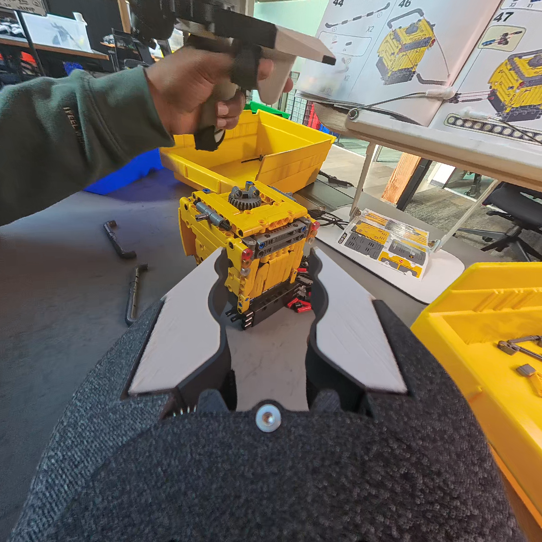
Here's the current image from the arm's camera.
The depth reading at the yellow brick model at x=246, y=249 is 15.6 cm.
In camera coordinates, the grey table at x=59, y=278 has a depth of 23.4 cm.
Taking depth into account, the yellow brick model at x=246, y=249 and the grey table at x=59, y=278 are 21.6 cm apart.
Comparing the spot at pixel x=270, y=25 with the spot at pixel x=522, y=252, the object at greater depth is the spot at pixel x=522, y=252.
